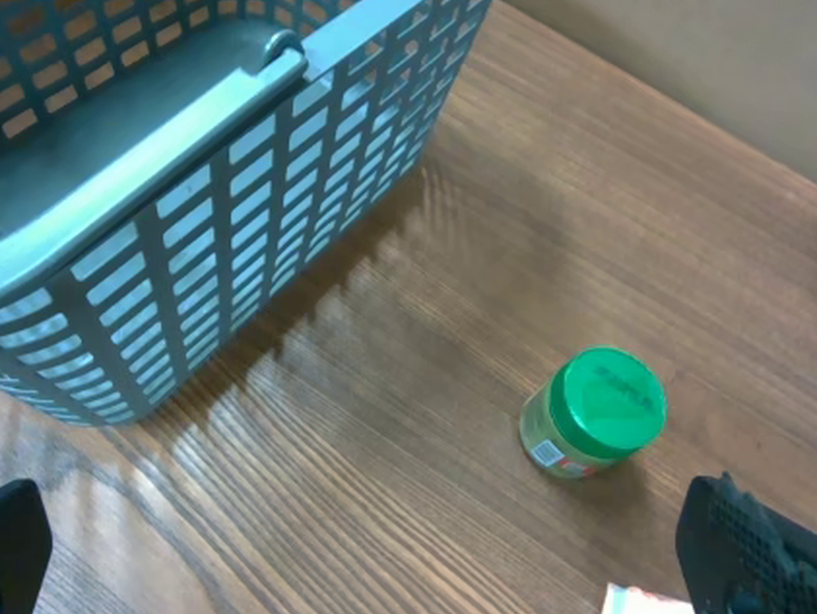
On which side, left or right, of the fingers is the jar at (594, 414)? right
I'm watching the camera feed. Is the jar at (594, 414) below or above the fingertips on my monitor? above
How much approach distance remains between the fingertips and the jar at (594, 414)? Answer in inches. 9 inches
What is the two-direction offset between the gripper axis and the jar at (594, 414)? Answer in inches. 5 inches to the right and 6 inches down
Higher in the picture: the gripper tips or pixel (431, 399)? pixel (431, 399)
